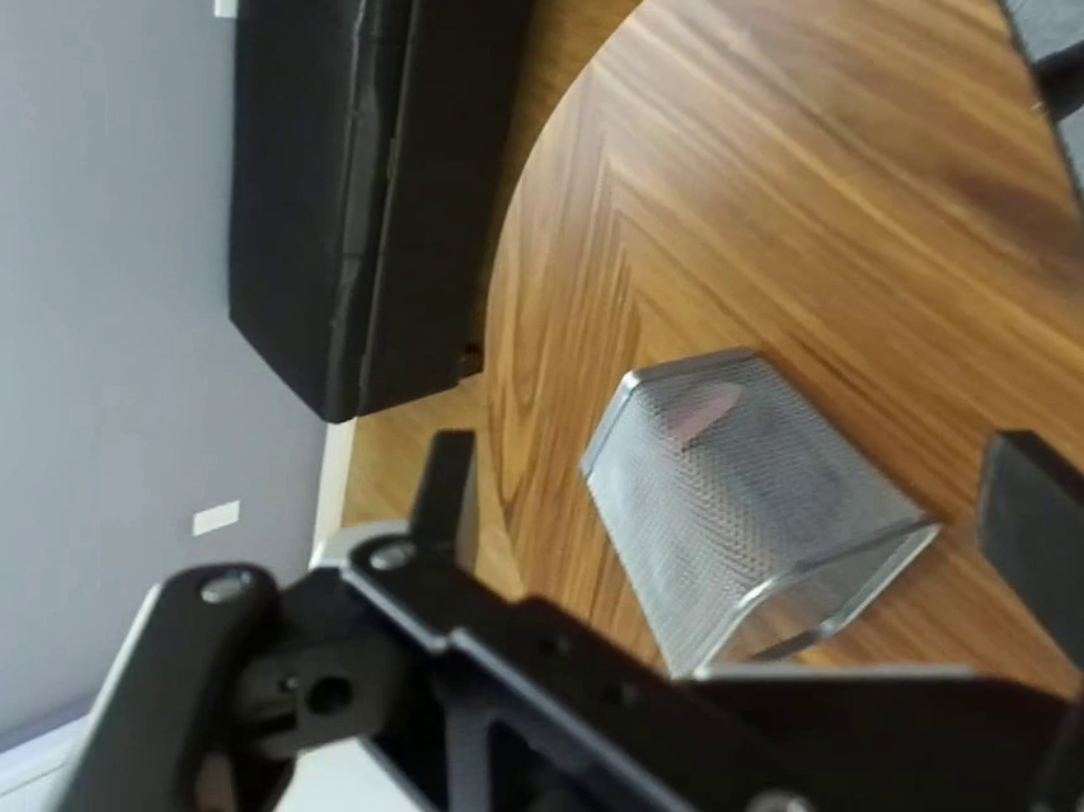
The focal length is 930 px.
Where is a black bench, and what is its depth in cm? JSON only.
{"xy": [369, 150], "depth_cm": 171.8}
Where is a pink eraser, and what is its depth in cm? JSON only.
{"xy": [702, 413], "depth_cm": 37.2}
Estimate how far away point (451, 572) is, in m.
0.113
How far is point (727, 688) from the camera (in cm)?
9.6
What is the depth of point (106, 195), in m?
1.953
